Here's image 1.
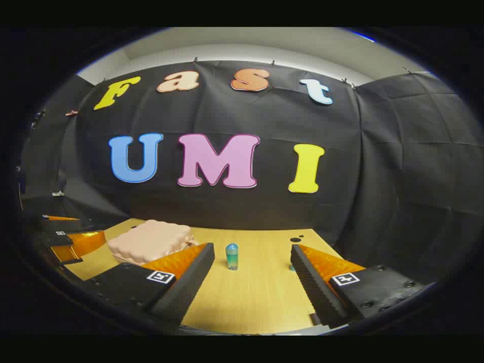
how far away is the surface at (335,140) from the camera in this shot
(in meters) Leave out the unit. 0.656
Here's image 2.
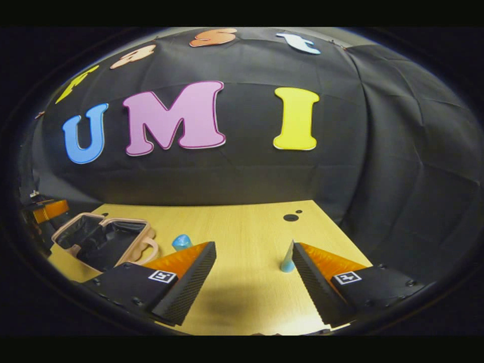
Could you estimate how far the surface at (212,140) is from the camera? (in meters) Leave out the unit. 0.467
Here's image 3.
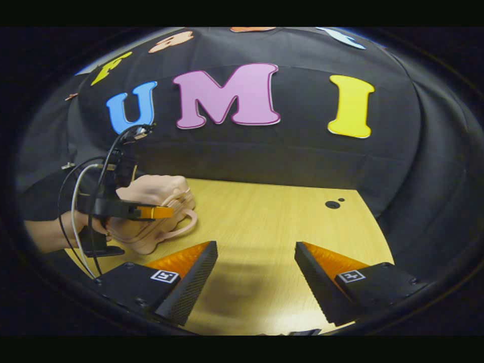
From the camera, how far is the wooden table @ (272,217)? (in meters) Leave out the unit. 0.431
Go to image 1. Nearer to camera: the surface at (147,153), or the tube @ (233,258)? tube @ (233,258)
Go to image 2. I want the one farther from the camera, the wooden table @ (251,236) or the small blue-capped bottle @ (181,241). wooden table
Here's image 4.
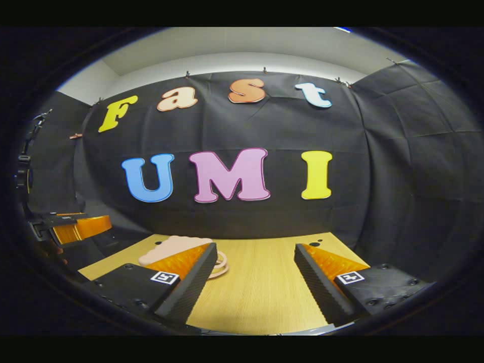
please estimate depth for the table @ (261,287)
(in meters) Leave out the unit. 0.376
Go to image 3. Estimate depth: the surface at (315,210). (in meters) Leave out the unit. 0.444
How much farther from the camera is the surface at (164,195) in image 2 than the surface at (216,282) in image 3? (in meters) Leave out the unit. 0.338
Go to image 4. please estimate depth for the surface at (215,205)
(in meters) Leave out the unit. 0.730
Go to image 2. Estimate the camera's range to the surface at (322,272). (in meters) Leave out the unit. 0.073
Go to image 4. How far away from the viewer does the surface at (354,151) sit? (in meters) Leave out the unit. 0.660
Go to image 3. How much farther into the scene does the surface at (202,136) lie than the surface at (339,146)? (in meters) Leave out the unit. 0.104
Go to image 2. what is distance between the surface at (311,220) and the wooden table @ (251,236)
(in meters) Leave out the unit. 0.224
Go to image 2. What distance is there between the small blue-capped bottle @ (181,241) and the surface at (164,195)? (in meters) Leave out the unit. 0.397
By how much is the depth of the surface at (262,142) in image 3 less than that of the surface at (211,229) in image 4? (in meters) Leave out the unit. 0.243
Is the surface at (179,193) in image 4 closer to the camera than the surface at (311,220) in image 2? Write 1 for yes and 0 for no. 0
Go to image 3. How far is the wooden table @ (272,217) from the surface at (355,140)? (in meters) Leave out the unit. 0.428
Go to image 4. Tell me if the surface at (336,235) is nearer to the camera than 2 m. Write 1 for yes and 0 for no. 1
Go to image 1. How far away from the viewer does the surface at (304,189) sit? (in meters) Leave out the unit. 0.710
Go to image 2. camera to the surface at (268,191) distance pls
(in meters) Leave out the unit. 0.588
